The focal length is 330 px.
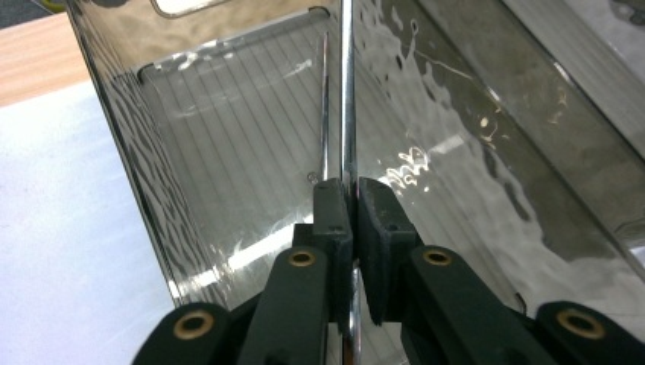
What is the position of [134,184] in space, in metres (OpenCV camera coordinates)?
(-0.069, 0.001, 0.121)

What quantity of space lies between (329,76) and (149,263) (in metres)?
0.17

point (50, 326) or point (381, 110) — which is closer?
point (50, 326)

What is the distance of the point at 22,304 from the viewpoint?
0.564 ft

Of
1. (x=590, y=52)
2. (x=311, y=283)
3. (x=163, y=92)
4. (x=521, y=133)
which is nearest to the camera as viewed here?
(x=311, y=283)

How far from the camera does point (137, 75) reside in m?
0.23

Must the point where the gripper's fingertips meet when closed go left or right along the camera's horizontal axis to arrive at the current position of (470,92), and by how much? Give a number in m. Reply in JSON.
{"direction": "right", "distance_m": 0.061}

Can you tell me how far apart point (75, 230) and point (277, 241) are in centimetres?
11.6

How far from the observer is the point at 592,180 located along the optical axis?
6.25 inches

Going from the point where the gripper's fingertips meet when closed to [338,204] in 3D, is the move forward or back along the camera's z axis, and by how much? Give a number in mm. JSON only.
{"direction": "back", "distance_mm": 26}

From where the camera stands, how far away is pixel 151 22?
0.697 ft

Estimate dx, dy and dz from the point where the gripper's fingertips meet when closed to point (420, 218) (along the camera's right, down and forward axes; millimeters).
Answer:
(50, 14, 88)

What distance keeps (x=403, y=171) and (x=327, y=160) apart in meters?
0.05

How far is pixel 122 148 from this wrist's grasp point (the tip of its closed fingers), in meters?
0.09

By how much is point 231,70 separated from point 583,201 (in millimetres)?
215

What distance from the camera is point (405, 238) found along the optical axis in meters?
0.07

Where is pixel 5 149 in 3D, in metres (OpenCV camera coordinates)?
(-0.196, -0.021, 0.203)

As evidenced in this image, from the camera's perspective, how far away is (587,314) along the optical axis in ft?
0.19

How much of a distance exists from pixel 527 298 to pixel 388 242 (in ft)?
0.52

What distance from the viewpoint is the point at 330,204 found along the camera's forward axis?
0.287 feet

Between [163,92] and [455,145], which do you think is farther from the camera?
[163,92]

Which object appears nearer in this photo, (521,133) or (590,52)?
(521,133)

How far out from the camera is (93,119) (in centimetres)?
21.4

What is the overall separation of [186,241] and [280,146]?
3.40 inches

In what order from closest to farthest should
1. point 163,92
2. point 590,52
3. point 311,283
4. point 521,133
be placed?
point 311,283
point 521,133
point 163,92
point 590,52

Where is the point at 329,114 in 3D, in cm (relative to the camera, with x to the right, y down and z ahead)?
(0.5, -4.6, 22.4)

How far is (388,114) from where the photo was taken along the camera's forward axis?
0.23 m
